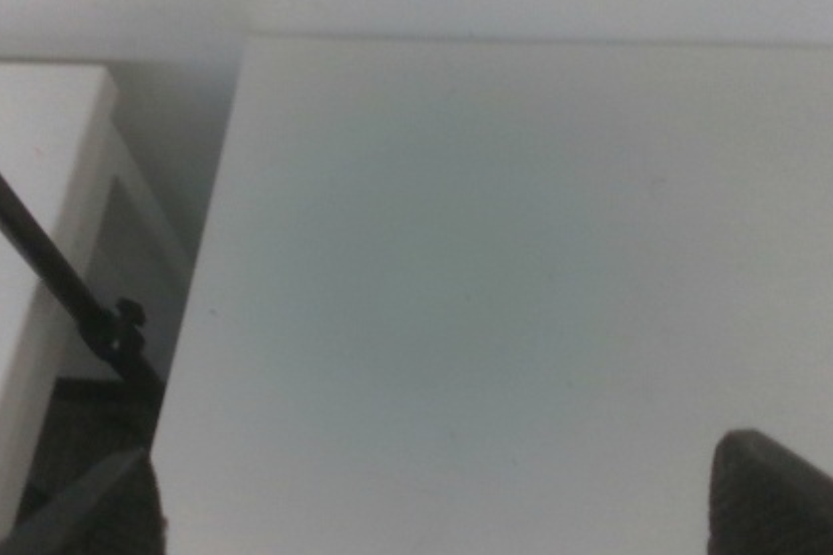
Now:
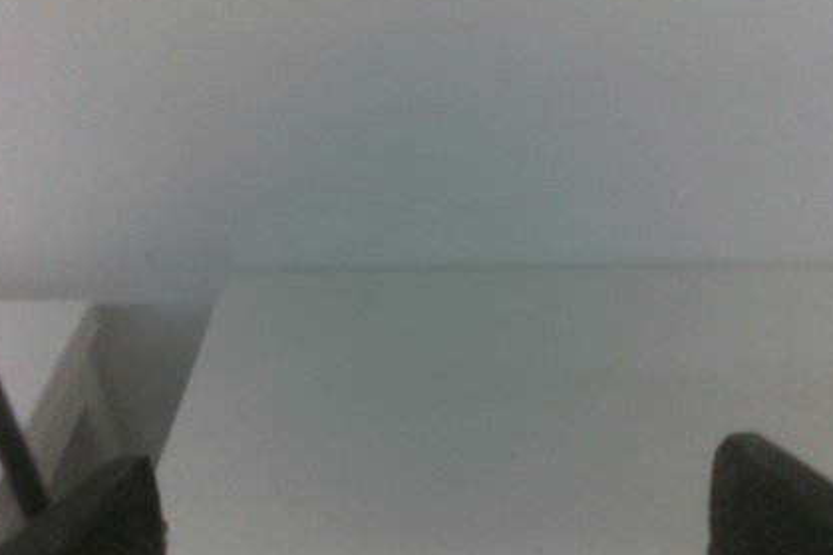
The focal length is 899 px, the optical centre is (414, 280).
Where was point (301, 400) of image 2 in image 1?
[333, 205]
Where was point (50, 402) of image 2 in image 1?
[78, 190]
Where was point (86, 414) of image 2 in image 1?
[117, 181]
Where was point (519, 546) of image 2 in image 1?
[548, 380]
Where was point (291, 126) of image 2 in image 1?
out of view
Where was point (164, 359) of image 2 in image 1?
[191, 118]
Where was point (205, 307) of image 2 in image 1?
[230, 72]
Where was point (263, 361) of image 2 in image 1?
[293, 155]
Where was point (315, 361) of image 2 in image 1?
[347, 158]
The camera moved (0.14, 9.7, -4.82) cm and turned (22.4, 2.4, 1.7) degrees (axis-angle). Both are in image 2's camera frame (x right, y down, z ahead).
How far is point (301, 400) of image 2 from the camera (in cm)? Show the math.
In image 1: (333, 205)
Lens distortion: small
Corrected for the turn = (333, 205) rotated by (-22.4, -2.4, -1.7) degrees = (293, 569)
Parallax in y = 569 - 400 = 169 px
Pixels from centre = 569 - 280 = 289 px
Depth = (focal length * move down - pixels from centre * move ahead) / parallax = (899 * 9.7 - 289 * (-4.82)) / 169 = (8720.3 - (-1392.98)) / 169 = 10113.28 / 169 = 59.8 cm
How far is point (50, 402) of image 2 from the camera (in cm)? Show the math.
In image 1: (78, 190)
Lens distortion: small
Corrected for the turn = (78, 190) rotated by (-22.4, -2.4, -1.7) degrees = (22, 563)
Parallax in y = 563 - 402 = 161 px
Pixels from centre = 563 - 280 = 283 px
Depth = (focal length * move down - pixels from centre * move ahead) / parallax = (899 * 9.7 - 283 * (-4.82)) / 161 = (8720.3 - (-1364.06)) / 161 = 10084.36 / 161 = 62.6 cm
